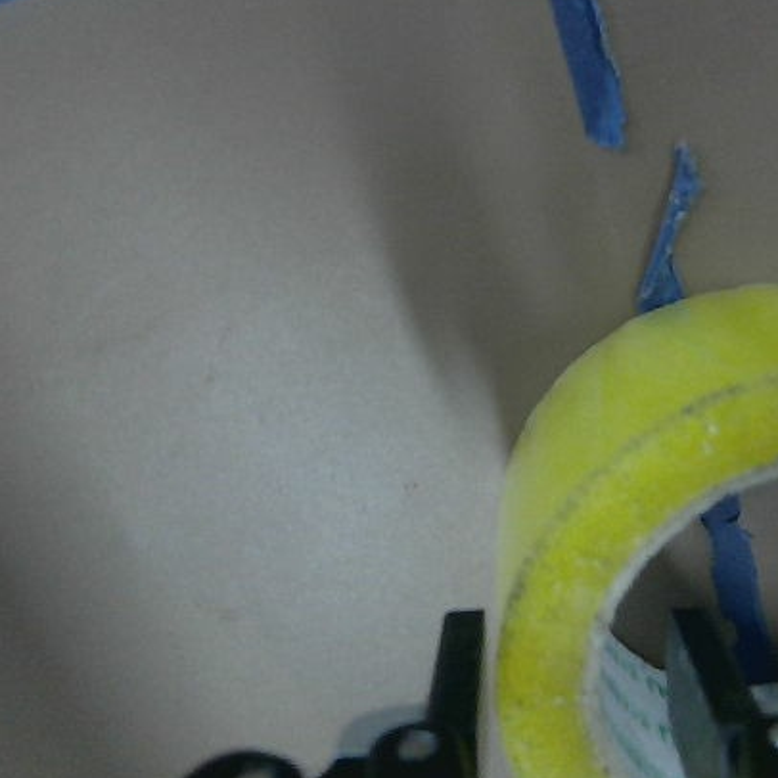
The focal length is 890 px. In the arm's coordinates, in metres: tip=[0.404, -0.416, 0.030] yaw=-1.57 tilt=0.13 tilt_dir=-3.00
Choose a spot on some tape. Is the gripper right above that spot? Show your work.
Tape: pixel (729, 391)
Going straight down, the gripper lands at: (576, 666)
Offset right in the image ≈ 0.021 m
Offset up in the image ≈ 0.056 m
Image right, in the arm's axes = (cos(yaw), sin(yaw)) = (cos(-1.57), sin(-1.57)) = (0.001, -1.000)
Image up, in the arm's axes = (-sin(yaw), cos(yaw)) = (1.000, 0.001)
Move = offset right · image right + offset up · image up = 0.021 · (0.001, -1.000) + 0.056 · (1.000, 0.001) = (0.056, -0.021) m
Target = tip + move = (0.404, -0.416) + (0.056, -0.021) = (0.460, -0.437) m
Distance to move = √(0.056² + (-0.021)²) = 0.060 m
Lined up (within 0.02 m)? 0.060 ≥ 0.02, so no
